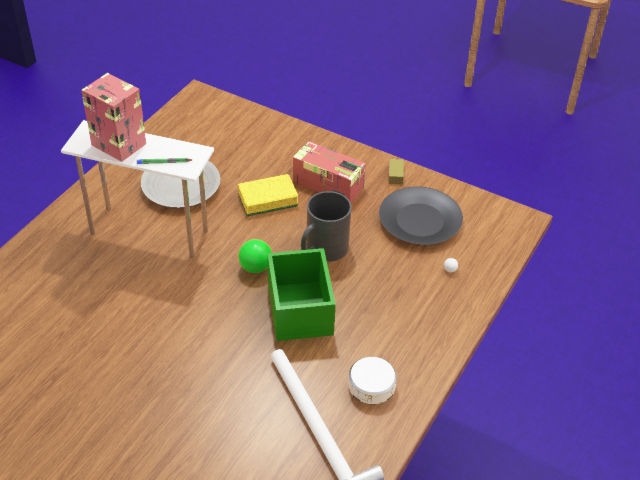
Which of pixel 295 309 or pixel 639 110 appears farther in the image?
pixel 639 110

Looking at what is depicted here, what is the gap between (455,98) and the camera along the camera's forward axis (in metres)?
3.55

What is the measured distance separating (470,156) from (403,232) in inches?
53.85

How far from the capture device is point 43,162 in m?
3.25

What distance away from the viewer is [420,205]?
209.1 cm

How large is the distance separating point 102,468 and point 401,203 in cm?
84.0

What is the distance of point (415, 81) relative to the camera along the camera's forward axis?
11.876 ft

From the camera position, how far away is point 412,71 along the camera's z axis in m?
3.66

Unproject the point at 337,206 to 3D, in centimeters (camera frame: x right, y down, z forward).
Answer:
(3.5, -6.7, 197.5)

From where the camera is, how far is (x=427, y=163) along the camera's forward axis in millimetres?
3294

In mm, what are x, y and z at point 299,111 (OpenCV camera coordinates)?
(-73, -455, 3477)

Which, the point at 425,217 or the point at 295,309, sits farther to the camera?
the point at 425,217

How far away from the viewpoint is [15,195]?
123.48 inches

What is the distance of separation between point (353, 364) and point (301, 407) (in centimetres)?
12.5

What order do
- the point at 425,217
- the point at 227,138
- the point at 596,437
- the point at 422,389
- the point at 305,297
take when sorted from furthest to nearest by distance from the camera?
the point at 596,437 > the point at 227,138 > the point at 425,217 > the point at 305,297 > the point at 422,389

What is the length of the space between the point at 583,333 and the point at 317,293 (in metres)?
1.17

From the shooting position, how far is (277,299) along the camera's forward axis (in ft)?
5.85

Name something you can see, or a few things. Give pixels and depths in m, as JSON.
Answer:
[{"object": "bin", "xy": [297, 288], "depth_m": 1.917}, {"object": "ball", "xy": [254, 256], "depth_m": 1.900}]
